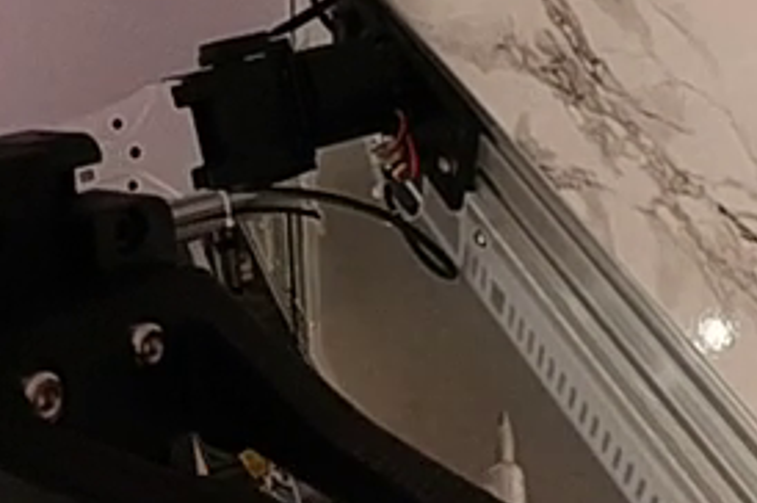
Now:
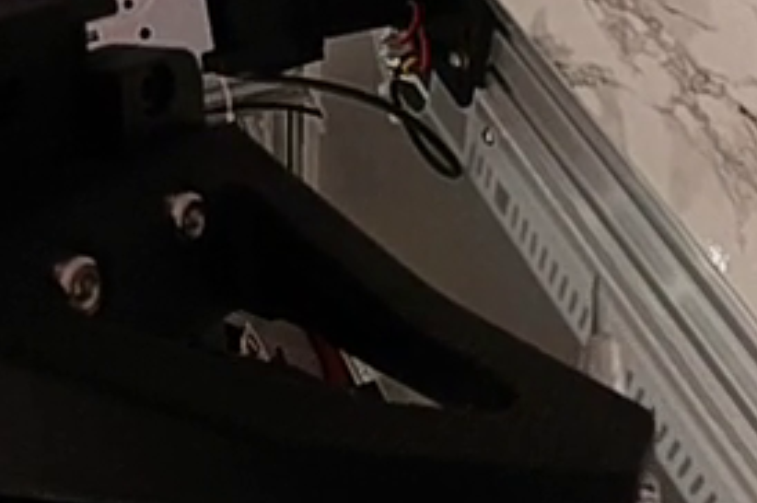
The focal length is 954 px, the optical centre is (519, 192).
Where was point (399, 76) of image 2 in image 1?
[391, 180]
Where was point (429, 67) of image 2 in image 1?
[420, 172]
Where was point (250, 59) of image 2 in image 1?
[241, 172]
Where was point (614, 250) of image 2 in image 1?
[608, 346]
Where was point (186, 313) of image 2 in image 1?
moved
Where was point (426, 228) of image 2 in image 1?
[427, 326]
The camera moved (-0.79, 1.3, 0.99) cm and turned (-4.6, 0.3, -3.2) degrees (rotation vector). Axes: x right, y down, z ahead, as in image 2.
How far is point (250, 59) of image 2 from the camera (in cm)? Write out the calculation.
Same point in image 1: (241, 172)
Lens distortion: too large to triangulate
Depth by eye ≈ 50.6 cm
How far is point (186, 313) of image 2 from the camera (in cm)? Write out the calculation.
Same point in image 1: it moved, so can't triangulate
Depth by eye ≈ 11.7 cm
